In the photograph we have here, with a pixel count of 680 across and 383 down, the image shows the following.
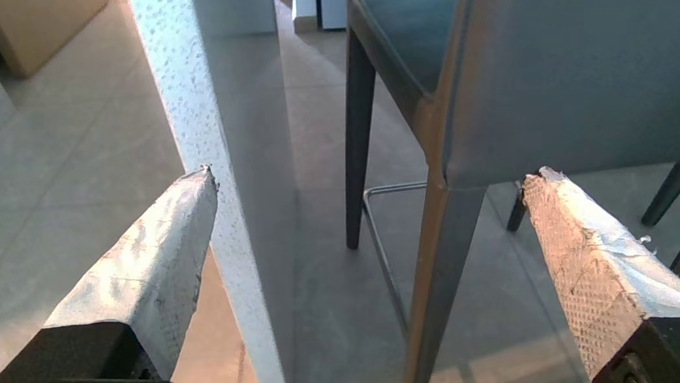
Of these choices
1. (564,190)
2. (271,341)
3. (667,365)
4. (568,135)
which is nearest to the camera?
(667,365)

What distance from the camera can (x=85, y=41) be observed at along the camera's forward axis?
1.927m

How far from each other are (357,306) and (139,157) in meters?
0.812

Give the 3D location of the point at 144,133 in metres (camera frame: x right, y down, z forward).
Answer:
(-0.623, -0.183, 1.341)

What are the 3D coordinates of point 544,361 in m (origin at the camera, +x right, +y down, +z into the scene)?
(0.372, 0.308, 0.758)

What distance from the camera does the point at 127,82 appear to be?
1.616 m

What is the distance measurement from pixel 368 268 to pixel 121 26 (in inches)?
73.27

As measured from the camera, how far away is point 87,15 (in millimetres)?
2119

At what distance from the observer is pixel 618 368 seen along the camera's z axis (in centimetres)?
8.4

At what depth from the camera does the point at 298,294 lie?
87.5 centimetres

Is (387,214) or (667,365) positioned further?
(387,214)

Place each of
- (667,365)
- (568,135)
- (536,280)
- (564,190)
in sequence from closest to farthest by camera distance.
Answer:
(667,365), (564,190), (568,135), (536,280)

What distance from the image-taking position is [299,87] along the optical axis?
1.550 m

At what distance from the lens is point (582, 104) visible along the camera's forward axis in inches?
11.39

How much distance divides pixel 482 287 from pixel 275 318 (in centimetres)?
50.8

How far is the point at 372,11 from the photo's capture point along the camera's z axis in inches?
20.74

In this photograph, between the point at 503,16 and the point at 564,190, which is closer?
the point at 564,190

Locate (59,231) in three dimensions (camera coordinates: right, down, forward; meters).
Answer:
(-0.690, 0.097, 1.019)

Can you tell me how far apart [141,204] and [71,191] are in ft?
0.701

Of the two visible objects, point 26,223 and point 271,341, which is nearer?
point 271,341

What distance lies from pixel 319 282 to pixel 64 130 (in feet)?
3.461

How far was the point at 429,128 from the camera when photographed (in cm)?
35.6

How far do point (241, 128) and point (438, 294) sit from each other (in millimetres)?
248
